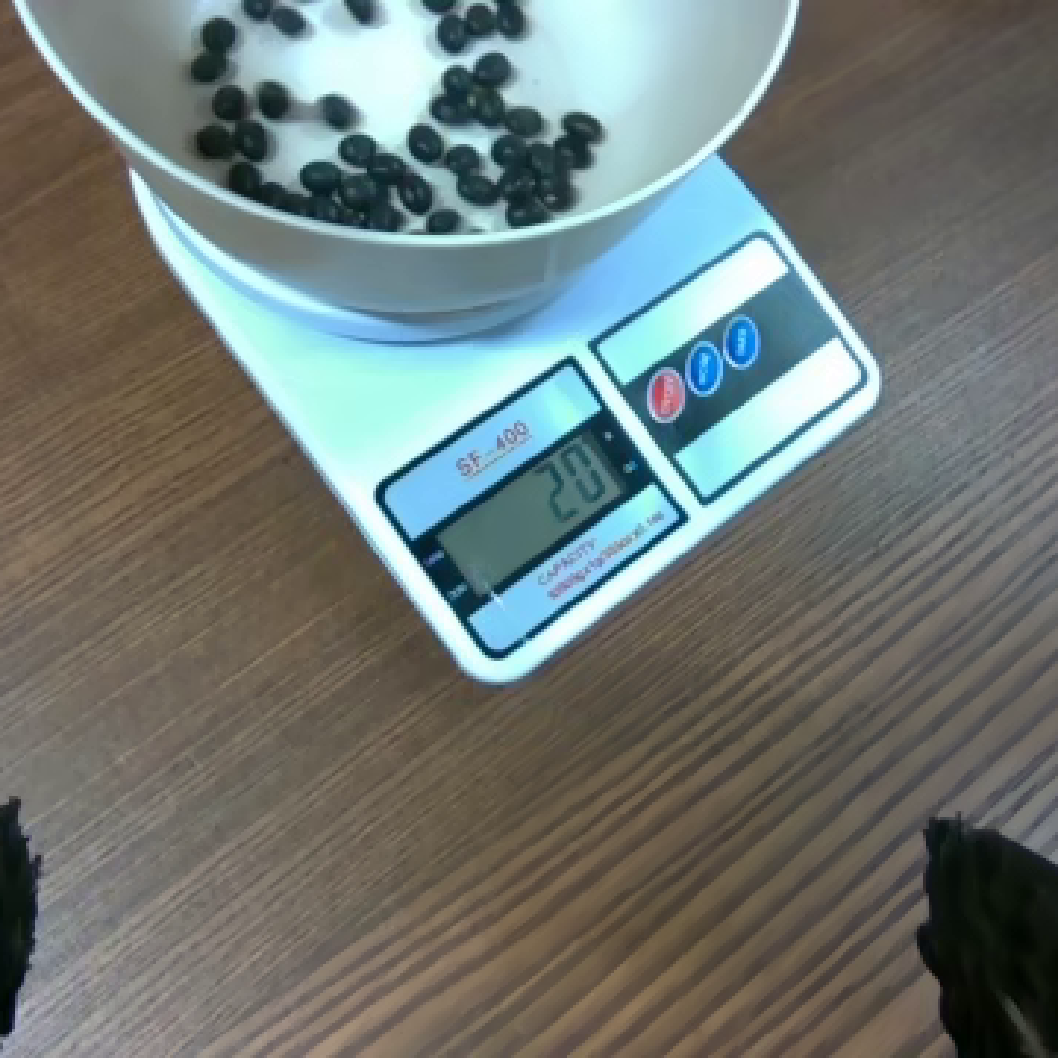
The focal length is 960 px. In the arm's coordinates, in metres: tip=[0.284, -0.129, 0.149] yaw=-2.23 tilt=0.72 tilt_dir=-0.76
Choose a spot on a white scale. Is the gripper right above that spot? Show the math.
White scale: pixel (539, 451)
Spot straight below the gripper: (440, 818)
Offset right in the picture: about 0.024 m
Offset up in the picture: about 0.095 m
Picture right, in the arm's axes = (cos(yaw), sin(yaw)) = (cos(-2.23), sin(-2.23)) = (-0.612, -0.790)
Picture up, in the arm's axes = (-sin(yaw), cos(yaw)) = (0.790, -0.612)
Move = offset right * picture right + offset up * picture up = 0.024 * (-0.612, -0.790) + 0.095 * (0.790, -0.612) = (0.060, -0.077) m
New position = tip + move = (0.284, -0.129) + (0.060, -0.077) = (0.344, -0.206) m
Length of the move = sqrt(0.060^2 + (-0.077)^2) = 0.098 m
Lined up (within 0.02 m)? 0.098 >= 0.02, so no
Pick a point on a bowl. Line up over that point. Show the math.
Bowl: pixel (662, 63)
Spot straight below the gripper: (440, 818)
Offset right in the picture: about 0.052 m
Offset up in the picture: about 0.191 m
Picture right, in the arm's axes = (cos(yaw), sin(yaw)) = (cos(-2.23), sin(-2.23)) = (-0.612, -0.790)
Picture up, in the arm's axes = (-sin(yaw), cos(yaw)) = (0.790, -0.612)
Move = offset right * picture right + offset up * picture up = 0.052 * (-0.612, -0.790) + 0.191 * (0.790, -0.612) = (0.119, -0.158) m
New position = tip + move = (0.284, -0.129) + (0.119, -0.158) = (0.403, -0.287) m
Length of the move = sqrt(0.119^2 + (-0.158)^2) = 0.198 m
Lined up before the move (within 0.02 m)? 0.198 >= 0.02, so no
